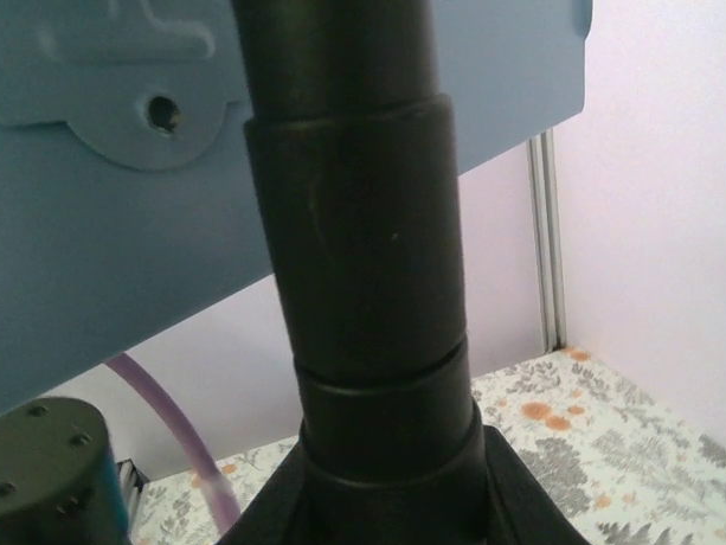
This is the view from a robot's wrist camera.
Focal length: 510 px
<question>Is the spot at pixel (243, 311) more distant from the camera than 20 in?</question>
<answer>yep</answer>
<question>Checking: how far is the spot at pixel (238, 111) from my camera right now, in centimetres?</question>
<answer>8.1 cm</answer>
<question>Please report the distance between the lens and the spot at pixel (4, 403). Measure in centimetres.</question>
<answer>6.7 cm</answer>
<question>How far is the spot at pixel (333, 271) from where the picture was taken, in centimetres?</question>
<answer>6.0 cm</answer>
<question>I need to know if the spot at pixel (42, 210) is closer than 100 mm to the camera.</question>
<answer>yep</answer>
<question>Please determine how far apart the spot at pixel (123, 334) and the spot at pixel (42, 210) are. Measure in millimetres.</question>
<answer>20 mm</answer>
